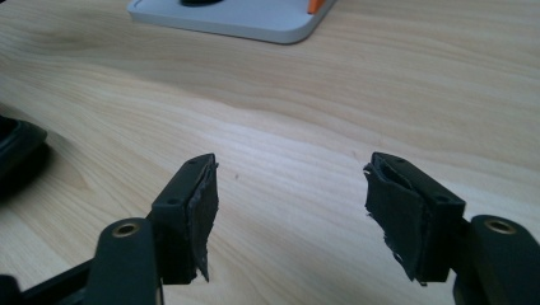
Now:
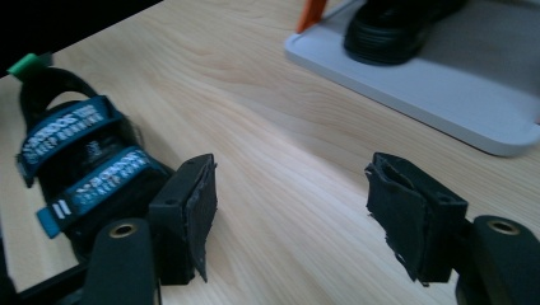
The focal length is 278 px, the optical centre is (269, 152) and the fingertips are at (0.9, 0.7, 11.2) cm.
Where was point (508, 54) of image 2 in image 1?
out of view
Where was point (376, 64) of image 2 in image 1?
[203, 4]
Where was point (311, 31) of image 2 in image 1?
out of view
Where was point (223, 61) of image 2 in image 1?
[75, 35]
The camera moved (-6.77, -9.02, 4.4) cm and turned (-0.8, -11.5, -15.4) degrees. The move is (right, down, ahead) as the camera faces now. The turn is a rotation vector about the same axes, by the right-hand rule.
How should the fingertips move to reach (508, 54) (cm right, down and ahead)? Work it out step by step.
In image 1: out of view, so can't triangulate
Depth by eye ≈ 24.4 cm
Right of the camera ≈ 21.2 cm
Down from the camera ≈ -8.7 cm
Offset = (right, down, depth) - fingertips = (21.2, -8.7, 24.4) - (0.9, 0.7, 11.2) = (20.3, -9.4, 13.2) cm
Between the fingers? no
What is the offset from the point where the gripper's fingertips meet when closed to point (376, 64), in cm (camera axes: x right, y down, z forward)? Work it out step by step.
In image 1: (203, 4)
Lens distortion: small
Without the rotation = (203, 4) rotated by (0.8, 11.5, 15.4) degrees = (301, -4)
Shift in x = 301 - 376 = -75 px
Pixels from centre = 301 - 269 = 32 px
Depth = (focal length × move right - pixels from centre × move ahead) / shift = (278 × (-6.77) - 32 × 4.4) / (-75) = (-1882.06 - 140.8) / (-75) = -2022.86 / (-75) = 27.0 cm
Right of the camera = (x - centre x) × depth / focal length = (376 - 269) × 27.0 / 278 = 10.4 cm
Down from the camera = (y - centre y) × depth / focal length = (64 - 152) × 27.0 / 278 = -8.5 cm
Offset = (right, down, depth) - fingertips = (10.4, -8.5, 27.0) - (0.9, 0.7, 11.2) = (9.5, -9.2, 15.8) cm
Between the fingers? no
